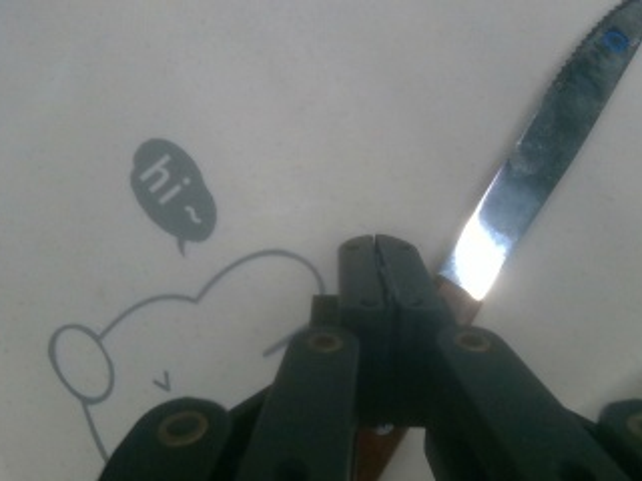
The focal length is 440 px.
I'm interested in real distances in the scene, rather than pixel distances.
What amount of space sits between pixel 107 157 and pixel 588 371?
146 mm

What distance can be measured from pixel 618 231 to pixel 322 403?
0.106 metres

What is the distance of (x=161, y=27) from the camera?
0.132 metres

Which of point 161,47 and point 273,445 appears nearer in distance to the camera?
point 273,445

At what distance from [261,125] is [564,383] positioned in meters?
0.109

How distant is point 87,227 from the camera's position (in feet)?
0.413

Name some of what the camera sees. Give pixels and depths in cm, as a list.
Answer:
- table knife (552, 151): 12.1 cm

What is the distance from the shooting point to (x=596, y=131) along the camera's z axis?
0.399 ft

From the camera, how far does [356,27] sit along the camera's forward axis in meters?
0.128

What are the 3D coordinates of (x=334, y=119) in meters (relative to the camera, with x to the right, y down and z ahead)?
(0.004, -0.035, 0.125)

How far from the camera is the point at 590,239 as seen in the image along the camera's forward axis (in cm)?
11.8

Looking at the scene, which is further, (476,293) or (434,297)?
(476,293)

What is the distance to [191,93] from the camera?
0.129 metres

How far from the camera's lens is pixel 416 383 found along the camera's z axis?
77 mm

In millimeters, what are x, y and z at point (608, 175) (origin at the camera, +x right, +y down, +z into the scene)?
(81, -18, 120)

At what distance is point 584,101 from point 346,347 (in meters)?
0.107

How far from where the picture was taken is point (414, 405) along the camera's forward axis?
78mm

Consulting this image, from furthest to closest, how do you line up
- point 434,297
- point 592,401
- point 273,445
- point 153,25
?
point 153,25 → point 592,401 → point 434,297 → point 273,445
